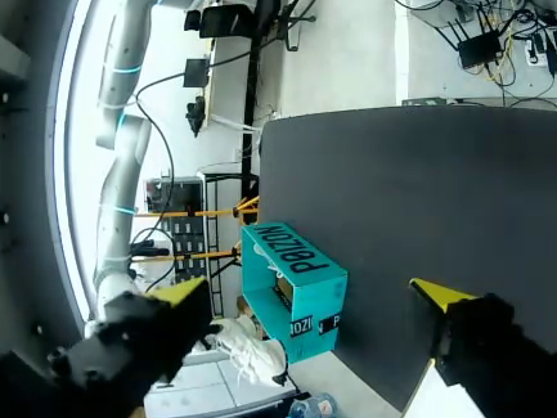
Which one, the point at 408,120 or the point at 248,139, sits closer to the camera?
the point at 408,120

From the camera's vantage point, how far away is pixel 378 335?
569 millimetres

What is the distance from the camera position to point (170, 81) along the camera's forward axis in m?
2.765

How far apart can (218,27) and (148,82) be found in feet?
3.784

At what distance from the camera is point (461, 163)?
36.6 cm

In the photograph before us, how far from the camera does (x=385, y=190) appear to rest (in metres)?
0.535

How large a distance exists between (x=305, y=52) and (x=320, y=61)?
12.62 inches

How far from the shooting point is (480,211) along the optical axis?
0.340 meters

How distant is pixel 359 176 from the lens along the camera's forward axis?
60.7 cm

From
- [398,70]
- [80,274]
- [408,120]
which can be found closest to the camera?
[408,120]

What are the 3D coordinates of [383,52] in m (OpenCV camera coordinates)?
(0.641, -0.973, 1.386)

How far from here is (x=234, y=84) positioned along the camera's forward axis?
10.407 feet

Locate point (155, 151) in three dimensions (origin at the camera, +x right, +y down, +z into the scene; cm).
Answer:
(-148.0, -65.7, 293.5)

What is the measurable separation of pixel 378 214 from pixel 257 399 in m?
3.017

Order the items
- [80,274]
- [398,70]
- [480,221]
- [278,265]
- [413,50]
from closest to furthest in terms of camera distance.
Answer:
[480,221], [278,265], [413,50], [398,70], [80,274]

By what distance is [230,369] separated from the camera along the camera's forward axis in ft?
9.961

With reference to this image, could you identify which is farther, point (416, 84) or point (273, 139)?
point (416, 84)

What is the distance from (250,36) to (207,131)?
131.2 cm

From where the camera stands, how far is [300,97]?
7.676 ft

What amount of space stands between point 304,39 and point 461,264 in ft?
8.188

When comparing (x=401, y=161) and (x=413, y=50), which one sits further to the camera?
(x=413, y=50)

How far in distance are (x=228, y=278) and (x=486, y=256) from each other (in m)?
3.682

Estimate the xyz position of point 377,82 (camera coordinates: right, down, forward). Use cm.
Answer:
(61.2, -78.8, 148.6)
